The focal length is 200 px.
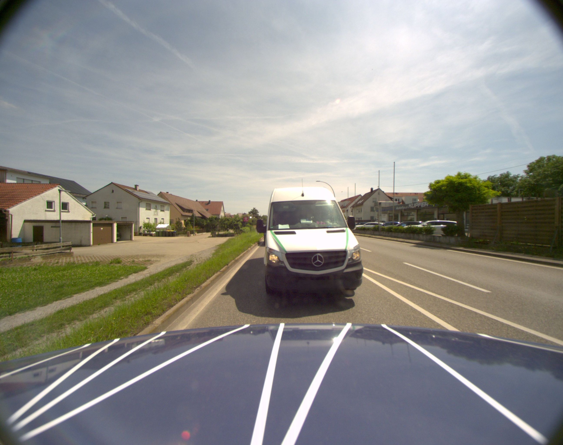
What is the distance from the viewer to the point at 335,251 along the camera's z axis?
11.9 feet

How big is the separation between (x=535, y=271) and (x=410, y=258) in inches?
131

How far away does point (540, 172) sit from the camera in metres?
33.4

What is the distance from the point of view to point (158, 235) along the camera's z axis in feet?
113

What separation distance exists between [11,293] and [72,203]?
25.0m

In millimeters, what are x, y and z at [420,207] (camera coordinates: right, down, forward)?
(19771, -2502, 28287)

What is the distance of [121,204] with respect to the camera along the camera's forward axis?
114ft

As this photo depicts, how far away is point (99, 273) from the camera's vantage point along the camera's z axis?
8.04 metres

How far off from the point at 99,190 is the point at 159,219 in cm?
1046

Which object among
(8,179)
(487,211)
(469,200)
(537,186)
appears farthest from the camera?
(537,186)

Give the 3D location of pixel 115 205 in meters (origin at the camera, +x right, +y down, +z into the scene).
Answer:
(-29.30, -3.38, 34.54)

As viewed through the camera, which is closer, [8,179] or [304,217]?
[304,217]

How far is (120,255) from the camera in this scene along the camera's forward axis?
13580mm

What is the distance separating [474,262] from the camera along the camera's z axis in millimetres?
7444

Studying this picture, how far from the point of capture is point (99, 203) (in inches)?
1358

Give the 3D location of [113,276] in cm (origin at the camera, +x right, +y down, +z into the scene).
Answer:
(-655, 200, 764)

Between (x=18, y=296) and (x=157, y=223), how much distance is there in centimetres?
3771

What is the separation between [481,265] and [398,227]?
10.7m

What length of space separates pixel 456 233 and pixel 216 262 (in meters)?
13.2

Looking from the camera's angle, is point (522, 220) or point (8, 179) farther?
point (8, 179)

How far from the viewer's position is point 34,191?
20.5m

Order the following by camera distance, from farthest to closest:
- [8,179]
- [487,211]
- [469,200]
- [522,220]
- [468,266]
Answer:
[8,179] → [469,200] → [487,211] → [522,220] → [468,266]

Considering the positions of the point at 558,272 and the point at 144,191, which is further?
the point at 144,191
